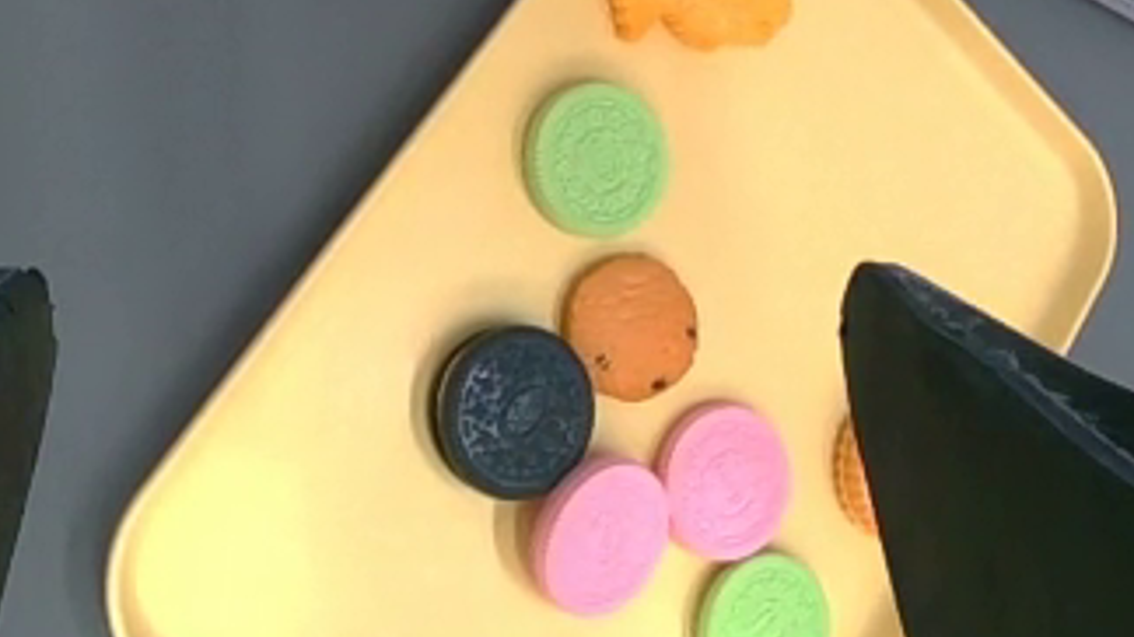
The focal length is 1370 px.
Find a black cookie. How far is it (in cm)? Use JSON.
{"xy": [512, 404], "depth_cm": 36.2}
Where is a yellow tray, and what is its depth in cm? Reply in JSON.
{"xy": [327, 603], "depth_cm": 34.8}
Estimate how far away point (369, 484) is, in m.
0.356
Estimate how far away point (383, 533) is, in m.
0.357
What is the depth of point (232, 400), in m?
0.343
